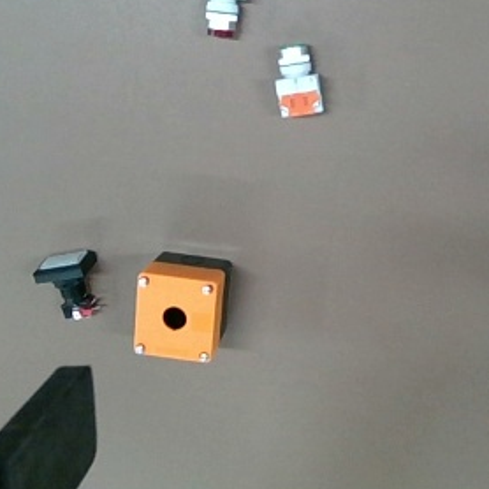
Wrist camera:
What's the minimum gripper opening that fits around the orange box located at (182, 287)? 7.9cm
